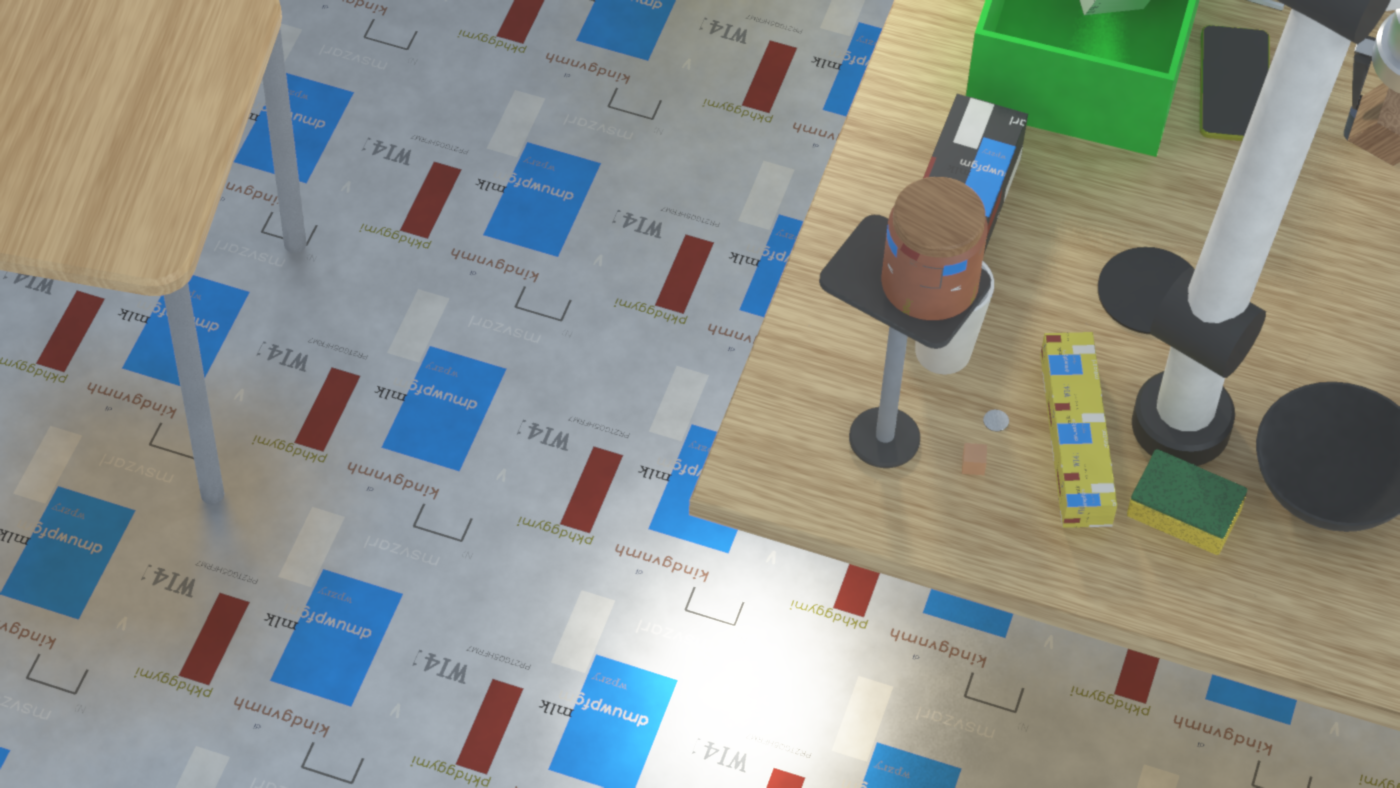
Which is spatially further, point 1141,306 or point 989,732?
point 989,732

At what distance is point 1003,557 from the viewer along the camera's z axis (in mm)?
3043

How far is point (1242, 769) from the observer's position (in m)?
3.750

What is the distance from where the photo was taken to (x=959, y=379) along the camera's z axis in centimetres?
315.4

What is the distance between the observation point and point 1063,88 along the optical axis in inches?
128.74

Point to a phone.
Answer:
(1231, 79)

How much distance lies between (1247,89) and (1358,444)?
17.23 inches

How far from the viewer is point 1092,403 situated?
3097 millimetres

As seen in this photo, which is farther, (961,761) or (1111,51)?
(961,761)

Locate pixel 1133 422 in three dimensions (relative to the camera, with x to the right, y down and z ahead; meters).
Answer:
(0.409, 0.027, 3.115)

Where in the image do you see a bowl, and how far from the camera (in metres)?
(1333, 455), 3.111 metres

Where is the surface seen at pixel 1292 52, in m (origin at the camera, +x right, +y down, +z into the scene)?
(0.493, -0.284, 2.743)

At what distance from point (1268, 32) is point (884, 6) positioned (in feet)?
3.404

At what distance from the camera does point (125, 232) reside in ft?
11.691

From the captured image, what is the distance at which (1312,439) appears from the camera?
3.114 metres

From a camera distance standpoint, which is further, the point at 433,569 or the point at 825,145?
the point at 825,145

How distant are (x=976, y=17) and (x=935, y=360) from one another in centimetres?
45.4

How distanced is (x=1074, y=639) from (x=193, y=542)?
1.039 meters

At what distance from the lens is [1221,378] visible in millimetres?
3029
